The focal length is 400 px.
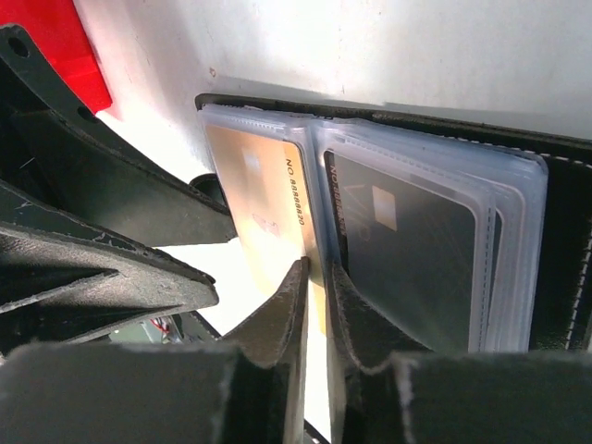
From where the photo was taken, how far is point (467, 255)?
3.42 inches

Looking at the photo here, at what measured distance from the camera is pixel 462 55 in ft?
0.264

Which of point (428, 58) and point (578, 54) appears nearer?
point (578, 54)

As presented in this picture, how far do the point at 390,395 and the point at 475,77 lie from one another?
7.2 cm

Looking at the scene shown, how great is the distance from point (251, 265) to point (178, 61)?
9.8 cm

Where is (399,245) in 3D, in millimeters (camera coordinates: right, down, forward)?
(28, 6, 106)

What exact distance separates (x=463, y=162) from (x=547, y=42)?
26 millimetres

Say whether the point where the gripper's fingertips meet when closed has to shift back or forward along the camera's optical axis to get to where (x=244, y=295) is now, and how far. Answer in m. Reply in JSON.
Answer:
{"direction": "forward", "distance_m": 0.119}

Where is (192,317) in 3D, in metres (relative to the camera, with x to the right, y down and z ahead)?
(-0.109, 0.102, 0.432)

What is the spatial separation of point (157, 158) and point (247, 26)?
0.161 metres

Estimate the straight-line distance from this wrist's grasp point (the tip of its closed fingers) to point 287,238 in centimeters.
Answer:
1.6

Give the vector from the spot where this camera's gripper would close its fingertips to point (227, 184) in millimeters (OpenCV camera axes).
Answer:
(-37, -33, 24)

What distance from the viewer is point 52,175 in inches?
6.95

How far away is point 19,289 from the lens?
14.7cm

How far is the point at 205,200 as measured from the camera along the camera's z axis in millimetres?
178

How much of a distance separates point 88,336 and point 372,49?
0.142 metres

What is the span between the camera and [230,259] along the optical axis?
254 millimetres

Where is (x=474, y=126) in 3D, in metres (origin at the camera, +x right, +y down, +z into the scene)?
(0.039, -0.021, 0.085)

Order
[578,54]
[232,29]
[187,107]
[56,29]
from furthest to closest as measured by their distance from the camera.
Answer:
1. [56,29]
2. [187,107]
3. [232,29]
4. [578,54]

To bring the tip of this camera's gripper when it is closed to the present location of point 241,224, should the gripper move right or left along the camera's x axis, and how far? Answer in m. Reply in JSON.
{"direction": "left", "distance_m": 0.032}

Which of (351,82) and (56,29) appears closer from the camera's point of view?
(351,82)

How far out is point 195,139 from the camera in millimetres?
208

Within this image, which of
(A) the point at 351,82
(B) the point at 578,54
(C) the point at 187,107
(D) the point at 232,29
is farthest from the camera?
(C) the point at 187,107

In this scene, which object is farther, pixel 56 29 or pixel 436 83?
pixel 56 29

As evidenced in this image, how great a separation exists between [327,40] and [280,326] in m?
0.076

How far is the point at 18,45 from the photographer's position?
0.162 meters

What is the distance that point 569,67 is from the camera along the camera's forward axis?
0.066 m
